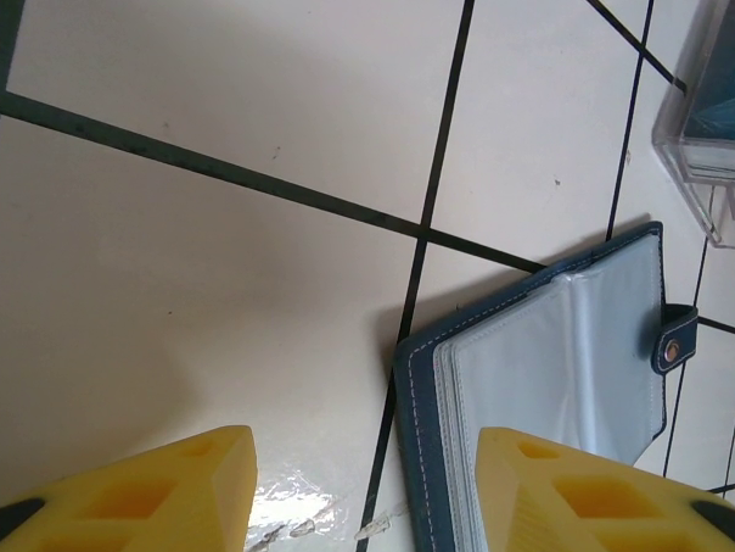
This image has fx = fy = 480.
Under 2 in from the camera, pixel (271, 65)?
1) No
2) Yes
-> 1)
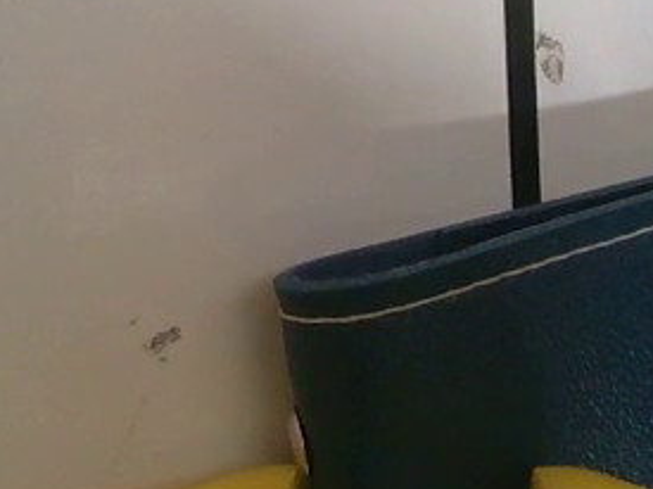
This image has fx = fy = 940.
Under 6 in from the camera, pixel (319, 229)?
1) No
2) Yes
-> 2)
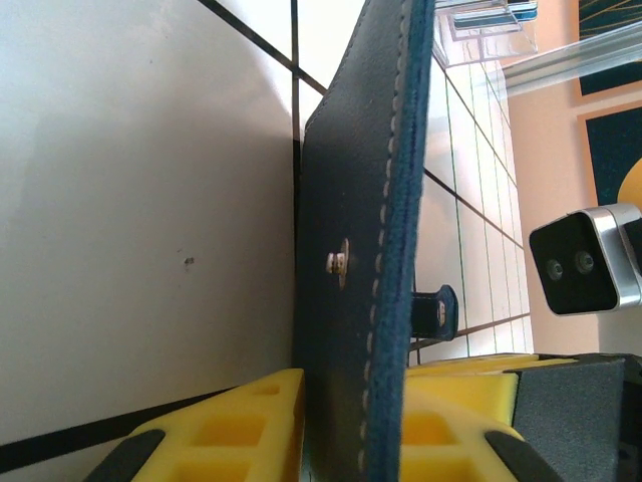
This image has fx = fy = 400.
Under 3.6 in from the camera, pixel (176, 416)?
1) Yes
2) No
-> 1)
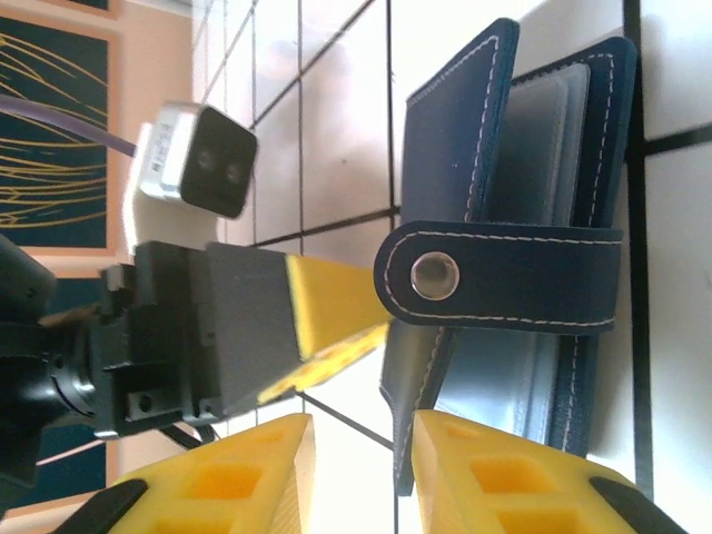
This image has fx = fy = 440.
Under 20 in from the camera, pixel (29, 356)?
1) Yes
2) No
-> 1)
